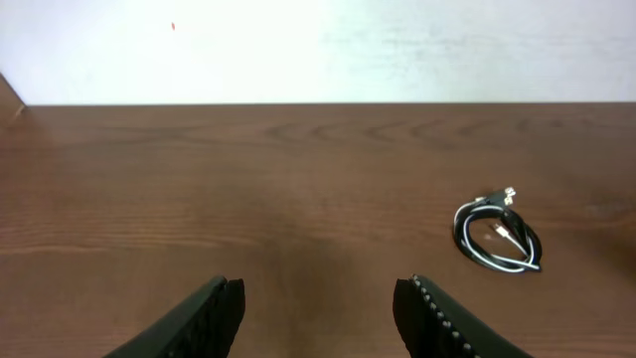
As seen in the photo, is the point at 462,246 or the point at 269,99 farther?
the point at 269,99

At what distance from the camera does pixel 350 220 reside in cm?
51.4

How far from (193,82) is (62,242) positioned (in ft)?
1.206

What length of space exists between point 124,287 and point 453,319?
47.8 cm

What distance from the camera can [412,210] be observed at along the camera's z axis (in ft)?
1.744

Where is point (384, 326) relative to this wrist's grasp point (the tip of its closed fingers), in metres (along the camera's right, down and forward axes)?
(0.082, 0.153, 0.314)

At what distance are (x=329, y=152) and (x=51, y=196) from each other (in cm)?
47.4

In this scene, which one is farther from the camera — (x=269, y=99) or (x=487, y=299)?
(x=269, y=99)

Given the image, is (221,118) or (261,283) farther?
(221,118)

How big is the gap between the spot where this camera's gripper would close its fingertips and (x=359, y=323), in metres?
0.353

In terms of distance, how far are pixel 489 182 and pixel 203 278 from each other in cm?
50.2

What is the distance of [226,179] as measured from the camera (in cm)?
56.1

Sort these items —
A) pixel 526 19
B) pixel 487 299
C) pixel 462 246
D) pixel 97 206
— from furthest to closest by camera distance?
pixel 526 19 → pixel 97 206 → pixel 462 246 → pixel 487 299

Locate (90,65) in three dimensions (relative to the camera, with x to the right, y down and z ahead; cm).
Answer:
(-44.6, -22.2, 61.9)

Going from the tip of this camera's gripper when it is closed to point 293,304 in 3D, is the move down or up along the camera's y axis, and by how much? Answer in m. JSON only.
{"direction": "down", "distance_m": 0.131}

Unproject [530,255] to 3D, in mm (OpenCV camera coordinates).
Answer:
(305, 110, 466)

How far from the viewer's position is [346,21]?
0.588m

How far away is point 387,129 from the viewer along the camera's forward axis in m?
0.664

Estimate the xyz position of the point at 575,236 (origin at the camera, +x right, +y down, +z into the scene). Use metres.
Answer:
(0.407, 0.090, 0.510)

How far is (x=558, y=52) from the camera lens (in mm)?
656

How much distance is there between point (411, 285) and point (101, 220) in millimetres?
550

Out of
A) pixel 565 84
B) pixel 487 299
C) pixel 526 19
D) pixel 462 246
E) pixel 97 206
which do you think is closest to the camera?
pixel 487 299

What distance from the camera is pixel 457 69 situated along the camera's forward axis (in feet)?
2.201

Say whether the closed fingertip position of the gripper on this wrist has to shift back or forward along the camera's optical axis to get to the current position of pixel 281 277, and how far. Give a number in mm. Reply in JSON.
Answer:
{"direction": "forward", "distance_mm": 351}

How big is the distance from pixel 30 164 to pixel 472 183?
0.788 meters

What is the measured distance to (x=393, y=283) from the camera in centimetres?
44.7

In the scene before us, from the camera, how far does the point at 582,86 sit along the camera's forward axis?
0.720 m
